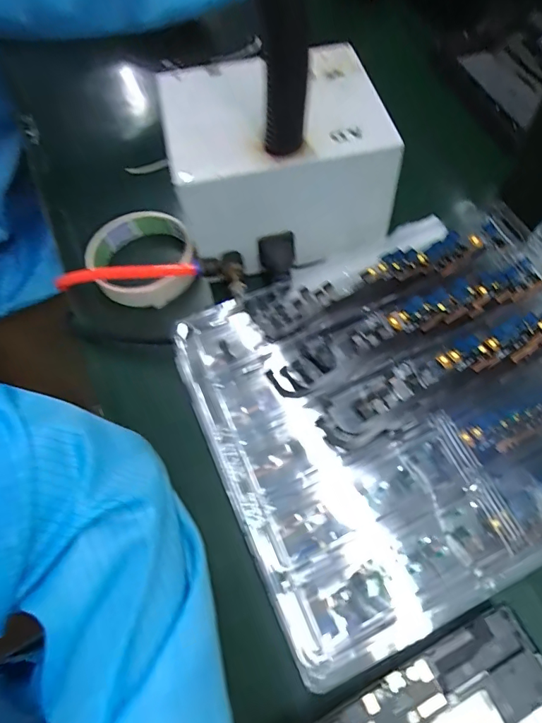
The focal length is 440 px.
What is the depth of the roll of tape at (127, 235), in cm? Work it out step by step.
Edge pixels: (83, 258), (194, 258)
Physical size ≈ 9.4 cm
Size in the image = 194 − 83 = 111 px
Distance from the camera = focal length × physical size ÷ size in the image = 440 × 9.4 ÷ 111 = 37.3 cm
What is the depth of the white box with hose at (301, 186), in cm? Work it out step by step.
Edge pixels: (171, 180), (401, 138)
Physical size ≈ 18.2 cm
Size in the image = √((401 − 171)² + (180 − 138)²) = 234 px
Distance from the camera = focal length × physical size ÷ size in the image = 440 × 18.2 ÷ 234 = 34.2 cm
